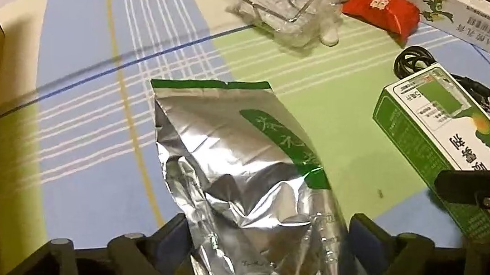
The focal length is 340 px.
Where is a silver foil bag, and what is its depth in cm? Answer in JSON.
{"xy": [246, 177], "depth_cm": 13.6}
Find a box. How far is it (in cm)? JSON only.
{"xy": [448, 8], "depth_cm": 25.8}
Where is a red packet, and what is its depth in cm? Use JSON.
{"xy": [380, 8], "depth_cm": 25.5}
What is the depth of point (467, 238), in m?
0.169
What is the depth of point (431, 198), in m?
0.186
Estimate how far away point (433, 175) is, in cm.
18.3
